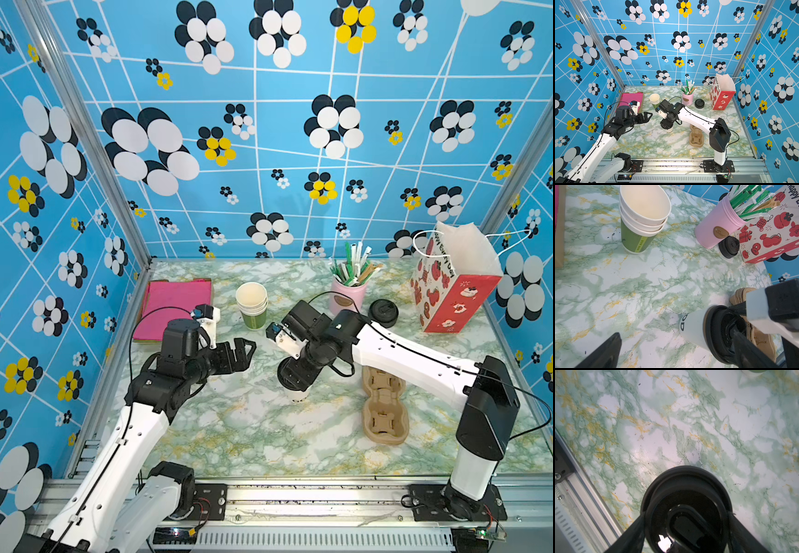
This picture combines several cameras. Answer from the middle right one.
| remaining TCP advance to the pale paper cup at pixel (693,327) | 4.0 inches |
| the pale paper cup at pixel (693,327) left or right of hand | Right |
